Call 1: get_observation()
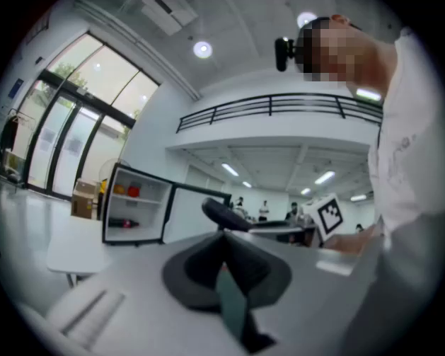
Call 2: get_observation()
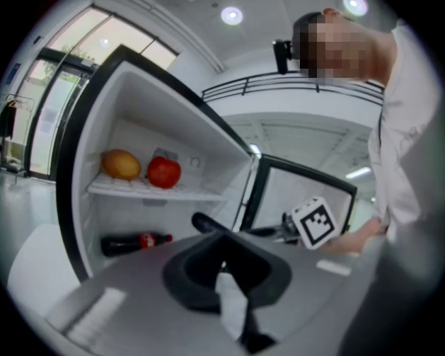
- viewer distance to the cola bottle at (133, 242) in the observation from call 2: 23 cm
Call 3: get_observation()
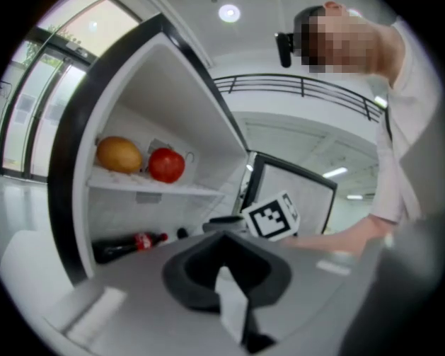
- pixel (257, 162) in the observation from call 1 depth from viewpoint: 344 cm
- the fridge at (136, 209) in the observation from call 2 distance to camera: 28 cm
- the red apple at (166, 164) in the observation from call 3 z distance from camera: 19 cm
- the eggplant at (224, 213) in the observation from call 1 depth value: 22 cm
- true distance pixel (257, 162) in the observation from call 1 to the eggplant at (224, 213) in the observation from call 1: 348 cm
